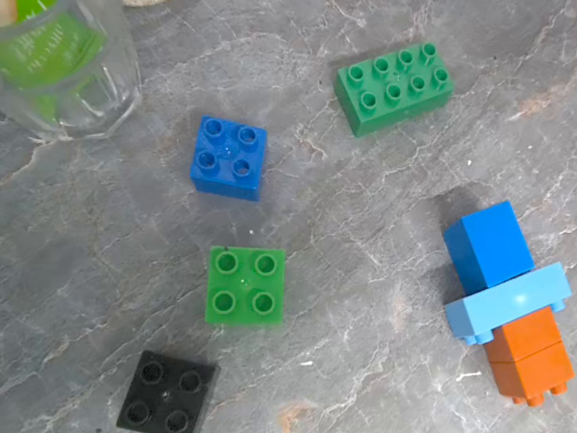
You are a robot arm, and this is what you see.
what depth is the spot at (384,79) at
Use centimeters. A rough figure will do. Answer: about 26 cm
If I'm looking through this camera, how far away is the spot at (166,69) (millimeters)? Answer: about 279 mm
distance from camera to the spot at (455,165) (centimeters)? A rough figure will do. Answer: about 27 cm
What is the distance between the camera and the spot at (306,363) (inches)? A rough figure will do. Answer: about 9 in
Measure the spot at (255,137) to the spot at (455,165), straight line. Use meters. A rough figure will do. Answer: about 0.12 m
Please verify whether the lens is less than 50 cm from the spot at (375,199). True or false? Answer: true
